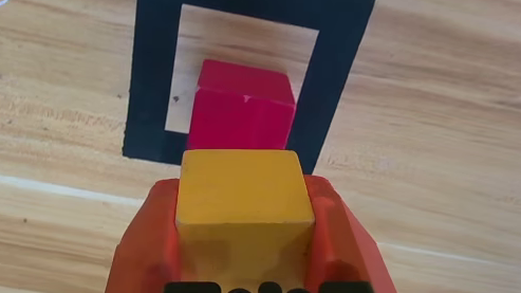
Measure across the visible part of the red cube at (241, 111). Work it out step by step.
Physical size ≈ 4.0 cm
Endpoints: (194, 103), (293, 120)
Size in pixels = √((293 − 194)² + (120 − 103)²) = 100 px
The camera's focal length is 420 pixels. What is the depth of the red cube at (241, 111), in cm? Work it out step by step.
Depth = focal length × physical size ÷ size in pixels = 420 × 4.0 ÷ 100 = 16.8 cm
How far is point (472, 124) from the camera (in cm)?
20.6
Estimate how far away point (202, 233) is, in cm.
11.8
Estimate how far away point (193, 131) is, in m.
0.168
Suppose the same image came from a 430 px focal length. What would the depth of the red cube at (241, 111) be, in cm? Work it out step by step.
Depth = focal length × physical size ÷ size in pixels = 430 × 4.0 ÷ 100 = 17.2 cm
